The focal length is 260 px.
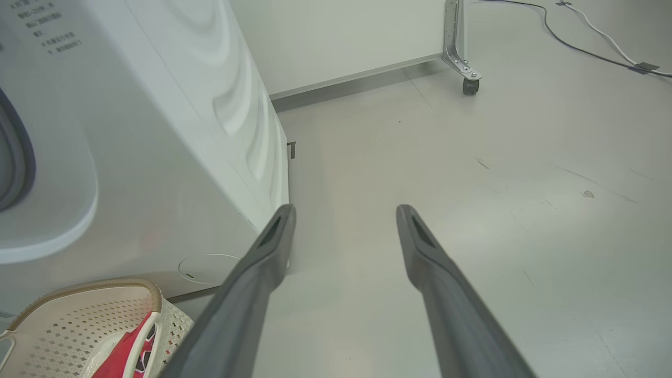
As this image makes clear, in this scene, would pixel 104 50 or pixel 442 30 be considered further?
pixel 442 30

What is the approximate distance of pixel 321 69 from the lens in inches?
31.76

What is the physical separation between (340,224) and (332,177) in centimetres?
15.3

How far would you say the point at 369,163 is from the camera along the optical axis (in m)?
0.665

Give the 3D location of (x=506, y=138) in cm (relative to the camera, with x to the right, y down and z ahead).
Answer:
(43.2, -16.8, 63.2)

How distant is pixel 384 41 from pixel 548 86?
1.650 ft

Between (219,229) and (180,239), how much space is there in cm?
5.7

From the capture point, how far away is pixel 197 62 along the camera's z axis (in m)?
0.336

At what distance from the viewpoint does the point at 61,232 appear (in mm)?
337

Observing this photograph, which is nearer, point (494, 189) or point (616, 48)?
point (494, 189)

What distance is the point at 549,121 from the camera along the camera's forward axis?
25.13 inches

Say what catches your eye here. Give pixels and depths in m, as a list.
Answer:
- wheeled white partition (462, 68): 0.782 m
- washing machine (157, 131): 0.251 m
- basket (78, 321): 0.431 m

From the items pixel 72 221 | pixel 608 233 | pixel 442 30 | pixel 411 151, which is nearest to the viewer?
pixel 72 221

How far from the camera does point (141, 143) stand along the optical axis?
0.840ft

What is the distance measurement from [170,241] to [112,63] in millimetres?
235

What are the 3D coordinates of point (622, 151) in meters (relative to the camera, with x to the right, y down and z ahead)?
(0.629, -0.116, 0.529)

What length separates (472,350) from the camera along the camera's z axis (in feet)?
0.202

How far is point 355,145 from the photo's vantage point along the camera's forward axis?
2.373 feet
